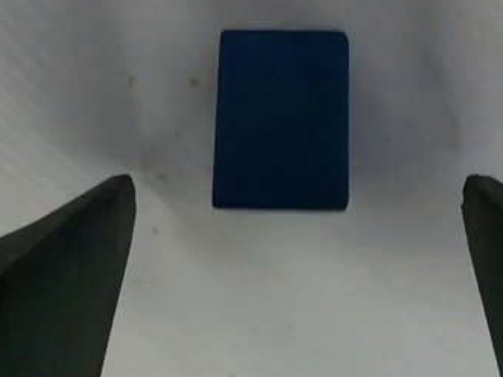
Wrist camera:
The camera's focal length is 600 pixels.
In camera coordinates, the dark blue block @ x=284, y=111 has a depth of 12 centimetres.
